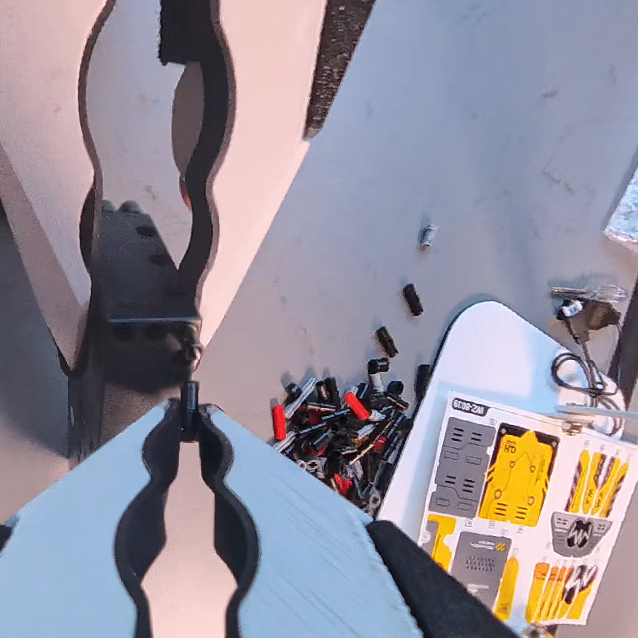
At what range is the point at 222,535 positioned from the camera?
0.102 metres

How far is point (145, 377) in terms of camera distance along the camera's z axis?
0.133 m

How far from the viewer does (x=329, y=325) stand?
298 mm

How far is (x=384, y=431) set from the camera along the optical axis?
0.303m

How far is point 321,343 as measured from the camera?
0.295m

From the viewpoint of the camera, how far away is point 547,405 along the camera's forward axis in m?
0.384

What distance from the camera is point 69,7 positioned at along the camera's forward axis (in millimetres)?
120

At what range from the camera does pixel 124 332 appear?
13.0 centimetres
